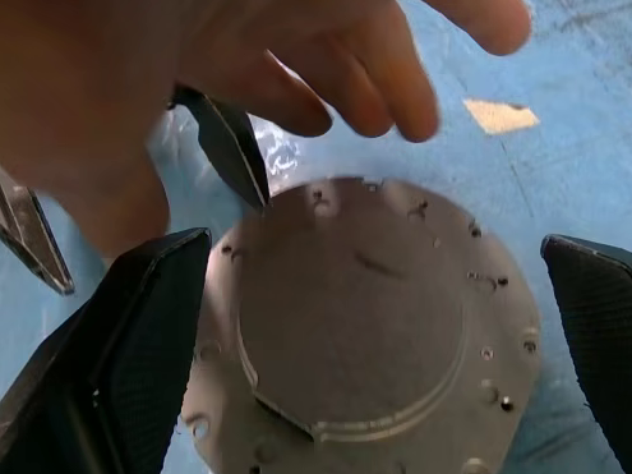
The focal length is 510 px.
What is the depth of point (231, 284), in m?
0.151
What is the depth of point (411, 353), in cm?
13.1
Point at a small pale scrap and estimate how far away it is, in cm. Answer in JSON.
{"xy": [496, 116], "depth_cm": 22.7}
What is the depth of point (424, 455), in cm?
11.7
